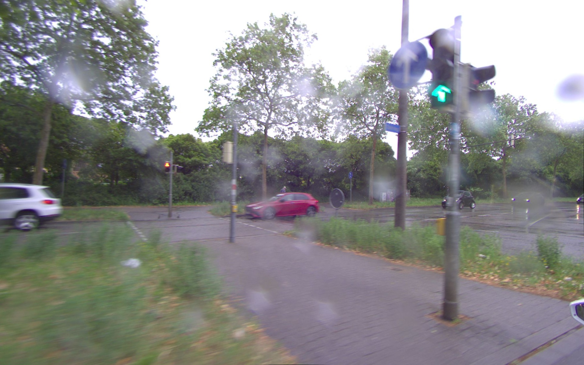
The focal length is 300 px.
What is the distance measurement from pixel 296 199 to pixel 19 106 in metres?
15.2

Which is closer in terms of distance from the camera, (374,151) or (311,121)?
(311,121)

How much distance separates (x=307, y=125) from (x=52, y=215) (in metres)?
15.6

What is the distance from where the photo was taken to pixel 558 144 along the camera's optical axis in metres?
39.5

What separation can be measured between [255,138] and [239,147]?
5.17 ft

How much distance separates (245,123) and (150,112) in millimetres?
6786

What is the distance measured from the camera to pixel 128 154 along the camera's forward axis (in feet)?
66.3

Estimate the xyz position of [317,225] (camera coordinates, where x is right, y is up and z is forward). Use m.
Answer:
(0.73, -1.23, 9.45)

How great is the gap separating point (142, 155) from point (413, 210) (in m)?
23.8

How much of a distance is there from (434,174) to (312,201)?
27612 mm

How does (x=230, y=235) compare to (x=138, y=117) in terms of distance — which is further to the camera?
(x=138, y=117)

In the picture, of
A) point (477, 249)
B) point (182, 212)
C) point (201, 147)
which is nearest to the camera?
point (477, 249)

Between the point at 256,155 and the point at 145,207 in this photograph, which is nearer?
the point at 145,207

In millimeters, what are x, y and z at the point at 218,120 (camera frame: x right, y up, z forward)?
(-4980, 4023, 19674)

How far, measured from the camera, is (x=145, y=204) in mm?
20257

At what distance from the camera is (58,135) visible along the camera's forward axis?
1897 centimetres

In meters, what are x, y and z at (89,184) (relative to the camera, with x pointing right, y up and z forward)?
(-15.97, 0.02, 23.34)

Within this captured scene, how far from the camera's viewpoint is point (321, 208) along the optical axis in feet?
58.9

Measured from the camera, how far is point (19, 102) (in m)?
14.2

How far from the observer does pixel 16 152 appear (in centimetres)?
2011

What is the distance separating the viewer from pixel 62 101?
17.8 metres

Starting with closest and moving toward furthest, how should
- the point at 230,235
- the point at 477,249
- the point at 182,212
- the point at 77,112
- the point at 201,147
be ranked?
the point at 477,249 < the point at 230,235 < the point at 182,212 < the point at 77,112 < the point at 201,147

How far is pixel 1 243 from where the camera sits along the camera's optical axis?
17.3ft
